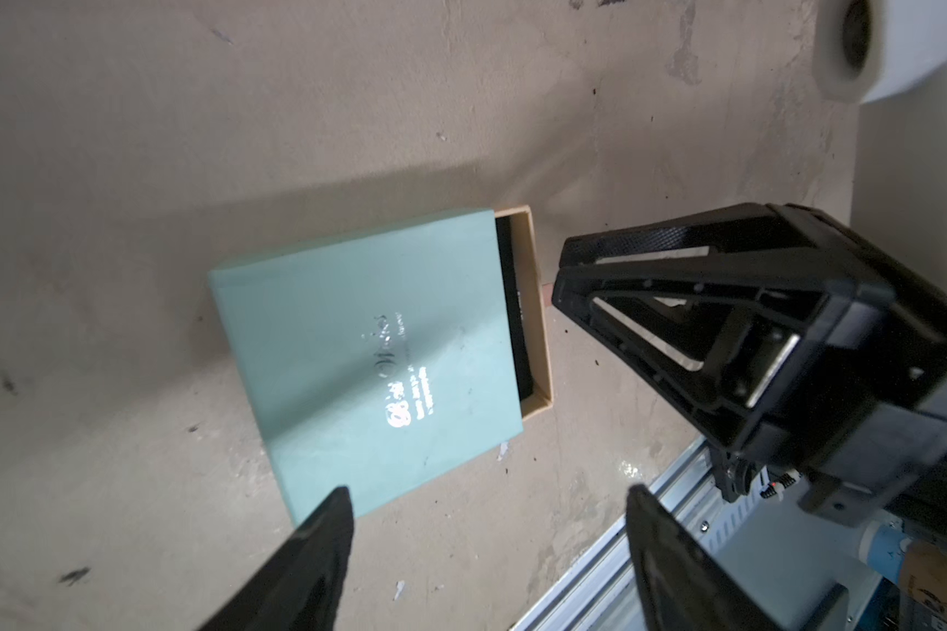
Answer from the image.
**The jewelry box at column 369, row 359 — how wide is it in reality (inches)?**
Around 4.5 inches.

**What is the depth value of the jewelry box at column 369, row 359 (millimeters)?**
Around 122 millimeters.

